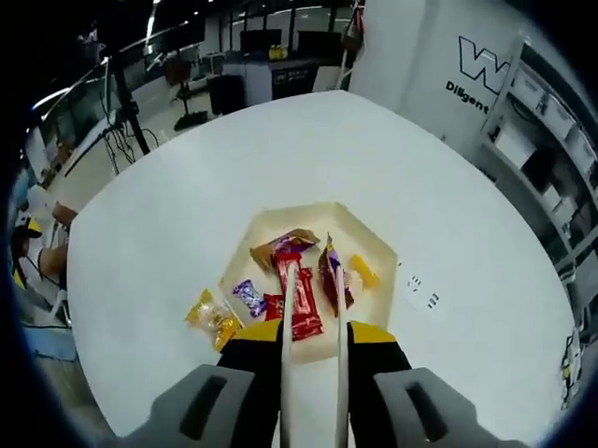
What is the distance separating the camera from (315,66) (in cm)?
156.8

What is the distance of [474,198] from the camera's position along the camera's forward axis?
39.5 centimetres

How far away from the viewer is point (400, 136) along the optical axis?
505 mm

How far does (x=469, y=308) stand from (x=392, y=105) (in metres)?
2.321

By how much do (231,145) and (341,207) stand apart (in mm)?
315

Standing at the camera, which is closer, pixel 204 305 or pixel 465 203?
pixel 204 305

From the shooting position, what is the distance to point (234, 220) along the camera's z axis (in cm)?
28.9

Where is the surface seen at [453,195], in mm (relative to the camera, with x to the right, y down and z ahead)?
(346, -93, 382)

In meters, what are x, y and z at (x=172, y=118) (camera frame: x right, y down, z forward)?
(-2.179, -1.820, 2.116)

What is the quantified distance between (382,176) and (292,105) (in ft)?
1.388

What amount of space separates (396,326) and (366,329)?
167 millimetres

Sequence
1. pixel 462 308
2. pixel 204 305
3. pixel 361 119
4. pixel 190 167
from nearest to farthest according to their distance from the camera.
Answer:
1. pixel 204 305
2. pixel 462 308
3. pixel 190 167
4. pixel 361 119

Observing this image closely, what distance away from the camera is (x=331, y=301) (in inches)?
8.89

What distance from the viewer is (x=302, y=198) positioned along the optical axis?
32.4 centimetres

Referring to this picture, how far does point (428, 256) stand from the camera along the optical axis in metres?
0.282

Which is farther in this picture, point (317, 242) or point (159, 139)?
point (159, 139)

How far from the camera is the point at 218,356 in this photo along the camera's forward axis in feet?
0.597

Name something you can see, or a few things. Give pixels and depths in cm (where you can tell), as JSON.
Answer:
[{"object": "yellow candy", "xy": [210, 315], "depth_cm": 19.1}, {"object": "brown packet", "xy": [331, 277]}, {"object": "small sticker", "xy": [420, 290], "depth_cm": 24.8}, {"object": "purple candy", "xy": [249, 297], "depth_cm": 21.3}, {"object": "red wrapper", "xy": [302, 303], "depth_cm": 20.0}]
